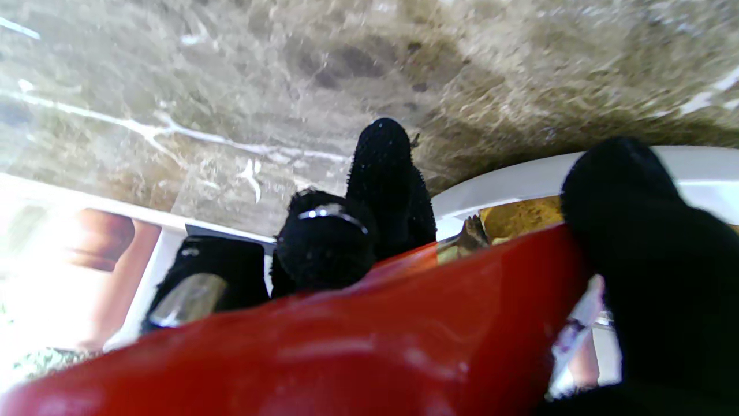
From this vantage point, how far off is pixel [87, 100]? It's roughly 185 millimeters from the lens.
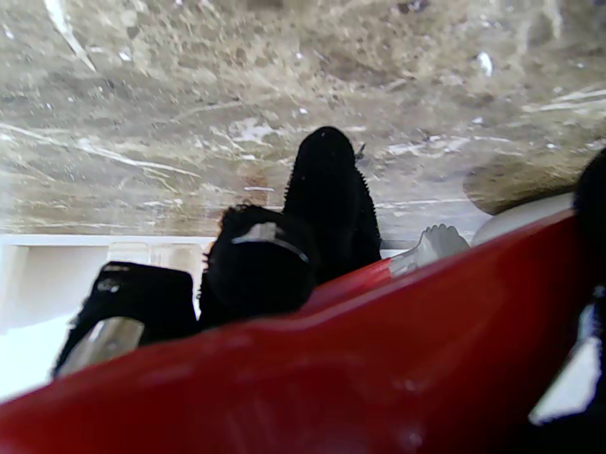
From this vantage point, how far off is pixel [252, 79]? It's roughly 149 millimeters from the lens.
